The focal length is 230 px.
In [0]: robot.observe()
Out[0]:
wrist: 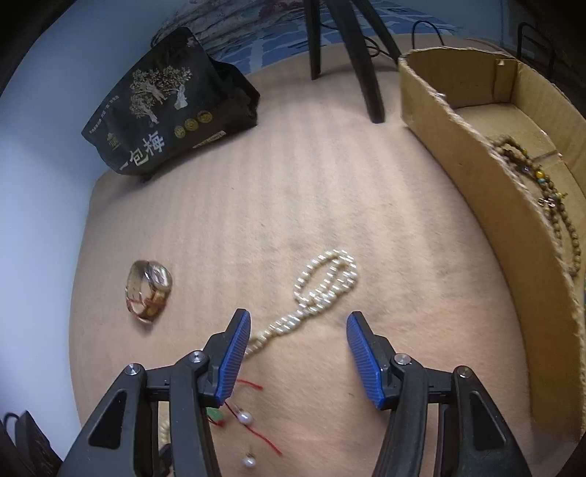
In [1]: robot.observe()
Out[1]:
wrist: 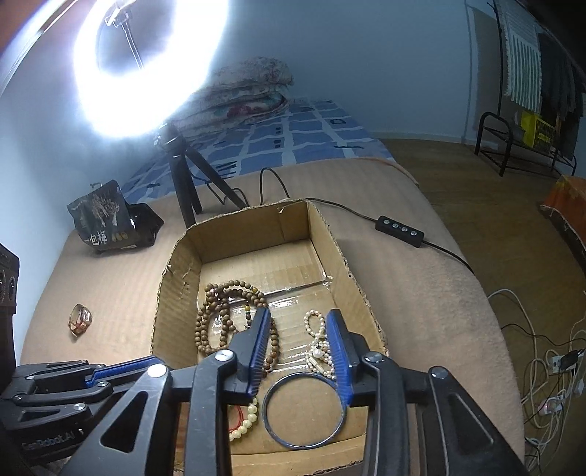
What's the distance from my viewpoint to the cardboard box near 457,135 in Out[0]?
approximately 3.0 inches

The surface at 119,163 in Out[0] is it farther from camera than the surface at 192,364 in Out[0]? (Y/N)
Y

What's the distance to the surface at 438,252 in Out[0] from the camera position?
approximately 4.4 inches

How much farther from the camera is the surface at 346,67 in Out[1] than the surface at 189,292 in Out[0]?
33.8 inches

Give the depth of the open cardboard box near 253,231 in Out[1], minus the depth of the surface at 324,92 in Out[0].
3.1 inches

